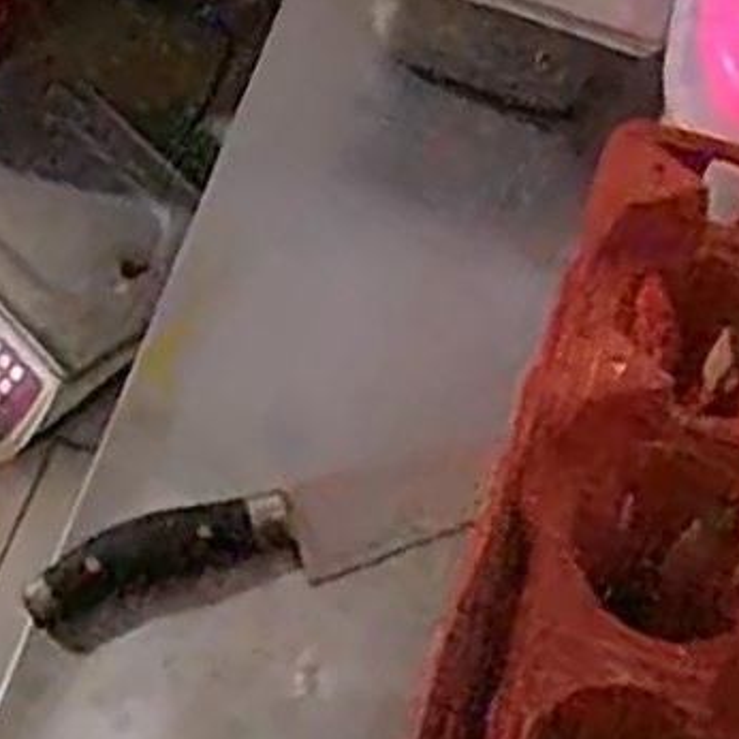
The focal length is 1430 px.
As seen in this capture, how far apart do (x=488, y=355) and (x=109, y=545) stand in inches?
14.37

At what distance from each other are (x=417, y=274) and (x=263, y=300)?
130mm

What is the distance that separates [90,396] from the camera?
1264 millimetres

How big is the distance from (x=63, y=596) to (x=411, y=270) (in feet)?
1.28

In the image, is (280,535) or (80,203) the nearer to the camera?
(280,535)

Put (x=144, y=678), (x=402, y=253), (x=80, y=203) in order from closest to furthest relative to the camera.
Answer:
(x=144, y=678), (x=402, y=253), (x=80, y=203)

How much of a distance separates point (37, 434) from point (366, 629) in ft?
2.24

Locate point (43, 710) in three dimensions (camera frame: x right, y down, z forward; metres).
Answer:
(-0.143, 0.149, 0.637)

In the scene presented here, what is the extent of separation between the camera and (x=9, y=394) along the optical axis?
4.225 ft

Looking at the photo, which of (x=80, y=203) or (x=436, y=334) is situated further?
(x=80, y=203)

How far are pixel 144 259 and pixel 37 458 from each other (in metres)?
0.20

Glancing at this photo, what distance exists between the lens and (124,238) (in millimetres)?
1297

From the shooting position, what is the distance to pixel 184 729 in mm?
638

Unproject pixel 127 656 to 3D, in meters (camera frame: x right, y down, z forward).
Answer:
(-0.110, 0.129, 0.654)

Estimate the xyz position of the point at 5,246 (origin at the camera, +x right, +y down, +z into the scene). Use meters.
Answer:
(-0.337, -0.114, 1.323)

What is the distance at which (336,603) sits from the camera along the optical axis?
2.184ft

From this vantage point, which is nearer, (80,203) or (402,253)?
(402,253)

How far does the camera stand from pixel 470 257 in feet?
3.00

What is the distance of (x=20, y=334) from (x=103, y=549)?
694mm

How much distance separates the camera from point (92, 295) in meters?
1.29

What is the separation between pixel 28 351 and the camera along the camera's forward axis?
4.216ft

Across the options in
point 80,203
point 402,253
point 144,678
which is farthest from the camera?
point 80,203

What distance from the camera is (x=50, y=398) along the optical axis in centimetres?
127.4
